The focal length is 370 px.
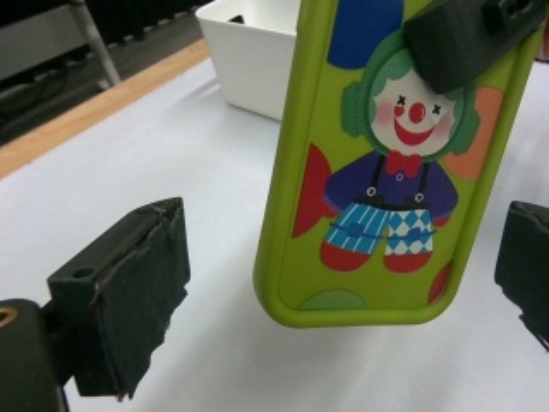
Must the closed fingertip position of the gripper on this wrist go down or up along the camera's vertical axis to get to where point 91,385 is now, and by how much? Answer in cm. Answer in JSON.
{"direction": "down", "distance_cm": 2.1}

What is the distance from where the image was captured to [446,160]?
115 mm

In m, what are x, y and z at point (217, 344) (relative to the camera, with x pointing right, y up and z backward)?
(-0.033, -0.082, -0.225)

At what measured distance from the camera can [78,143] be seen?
39.6 cm

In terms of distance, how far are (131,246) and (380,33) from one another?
0.274ft

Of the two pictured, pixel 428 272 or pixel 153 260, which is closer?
pixel 153 260

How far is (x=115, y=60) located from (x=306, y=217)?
91.95 inches

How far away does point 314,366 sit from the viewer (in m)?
0.207

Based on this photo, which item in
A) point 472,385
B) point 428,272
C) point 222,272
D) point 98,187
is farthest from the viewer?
point 98,187

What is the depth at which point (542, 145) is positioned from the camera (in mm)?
304

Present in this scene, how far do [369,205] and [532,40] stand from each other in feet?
0.225

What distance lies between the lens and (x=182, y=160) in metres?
0.354

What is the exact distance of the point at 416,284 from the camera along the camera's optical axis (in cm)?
12.9

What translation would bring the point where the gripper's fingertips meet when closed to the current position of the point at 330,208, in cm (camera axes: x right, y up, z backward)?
(-0.3, 0.7, -0.4)

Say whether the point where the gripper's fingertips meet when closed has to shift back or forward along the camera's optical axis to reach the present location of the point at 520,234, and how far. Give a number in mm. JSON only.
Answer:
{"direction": "back", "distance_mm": 36}

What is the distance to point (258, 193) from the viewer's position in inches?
12.21

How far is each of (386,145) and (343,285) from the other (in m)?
0.049

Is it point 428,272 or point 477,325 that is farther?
point 477,325

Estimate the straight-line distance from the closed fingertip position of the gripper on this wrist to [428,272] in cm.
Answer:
4.2

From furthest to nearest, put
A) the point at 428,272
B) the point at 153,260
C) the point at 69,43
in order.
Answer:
1. the point at 69,43
2. the point at 428,272
3. the point at 153,260

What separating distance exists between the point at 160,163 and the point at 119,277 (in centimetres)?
30.6

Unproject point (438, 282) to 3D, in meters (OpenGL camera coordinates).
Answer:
(0.060, -0.028, -0.131)

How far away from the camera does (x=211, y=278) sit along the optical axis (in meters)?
0.257

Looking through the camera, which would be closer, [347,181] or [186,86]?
[347,181]

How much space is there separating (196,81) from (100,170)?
168 millimetres

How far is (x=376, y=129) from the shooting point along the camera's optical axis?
11.0cm

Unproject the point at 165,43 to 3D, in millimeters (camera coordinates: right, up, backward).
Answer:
(-625, 941, -2221)
